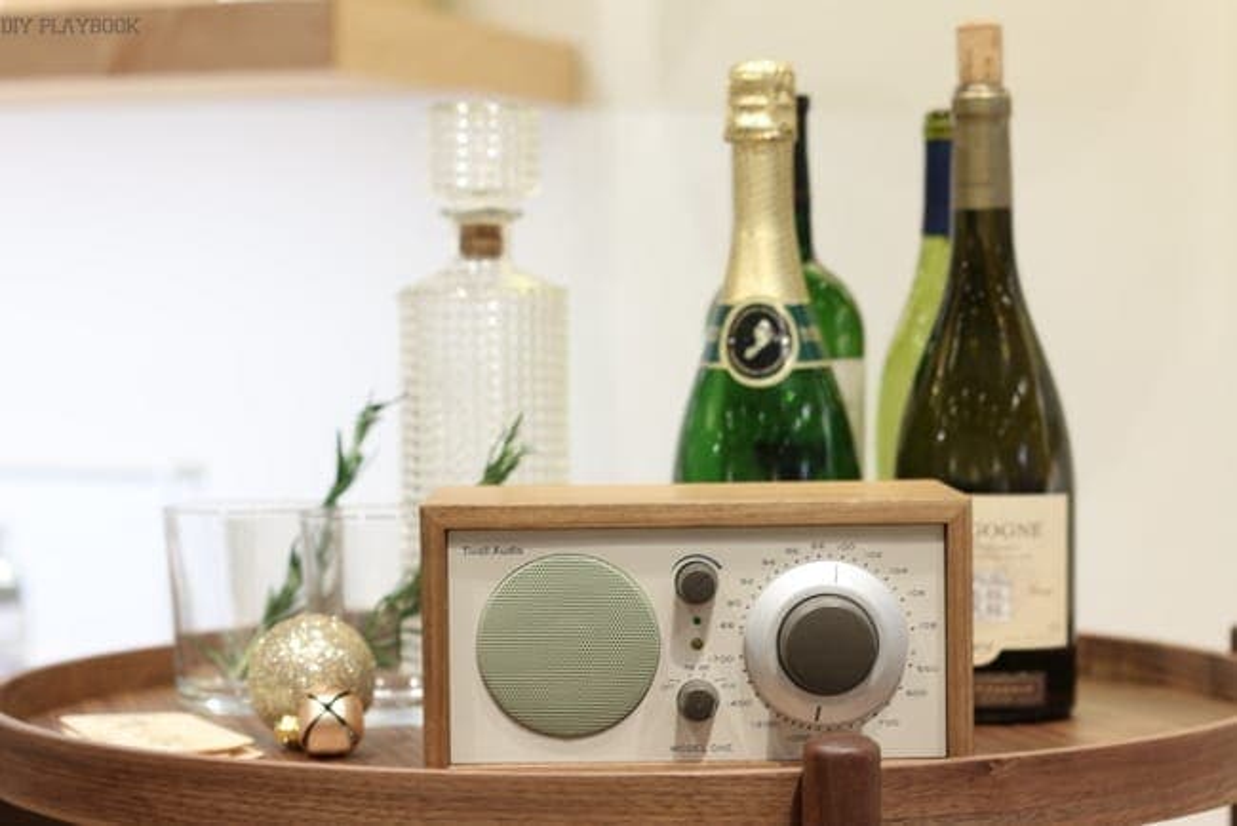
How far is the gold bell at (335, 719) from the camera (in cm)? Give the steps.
Endpoints: (330, 689), (330, 757)
Actual size ~ 3.0 cm
Size in the image = 757 - 689 = 68 px
Focal length ~ 3170 px
Distance from the camera = focal length * actual size / size in the image = 3170 * 3.0 / 68 = 139.9 cm
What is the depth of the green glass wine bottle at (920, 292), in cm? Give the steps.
Endpoints: (950, 112), (889, 479)
Actual size ~ 19.8 cm
Size in the image = sqrt((950 - 889)**2 + (479 - 112)**2) = 372 px
Distance from the camera = focal length * actual size / size in the image = 3170 * 19.8 / 372 = 168.7 cm
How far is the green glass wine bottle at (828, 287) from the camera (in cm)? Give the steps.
Endpoints: (798, 95), (861, 468)
Actual size ~ 19.7 cm
Size in the image = sqrt((861 - 798)**2 + (468 - 95)**2) = 378 px
Distance from the camera = focal length * actual size / size in the image = 3170 * 19.7 / 378 = 165.2 cm
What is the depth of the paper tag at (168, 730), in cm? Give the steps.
Endpoints: (60, 727), (252, 738)
Actual size ~ 8.5 cm
Size in the image = sqrt((252 - 60)**2 + (738 - 727)**2) = 192 px
Distance from the camera = focal length * actual size / size in the image = 3170 * 8.5 / 192 = 140.3 cm
